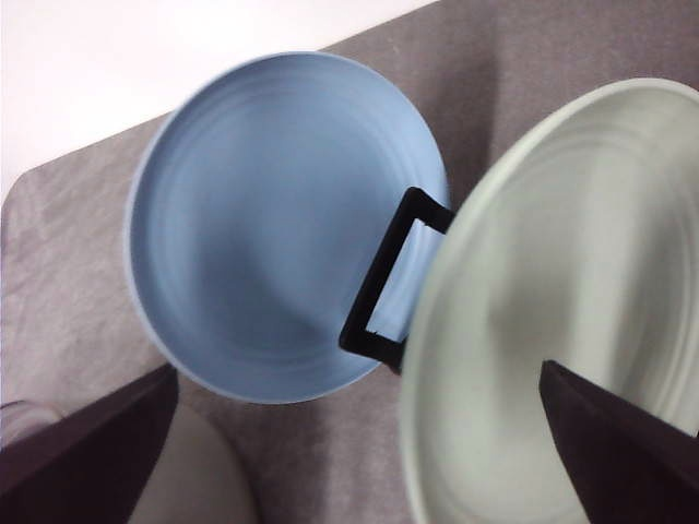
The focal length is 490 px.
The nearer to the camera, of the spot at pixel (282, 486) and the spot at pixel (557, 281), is the spot at pixel (557, 281).
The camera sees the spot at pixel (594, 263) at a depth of 201 mm.
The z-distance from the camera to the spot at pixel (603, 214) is 196 mm.
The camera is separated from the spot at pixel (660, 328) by 221 mm.
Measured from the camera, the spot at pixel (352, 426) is 353 mm away.
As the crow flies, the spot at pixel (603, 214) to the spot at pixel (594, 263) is 20 mm.
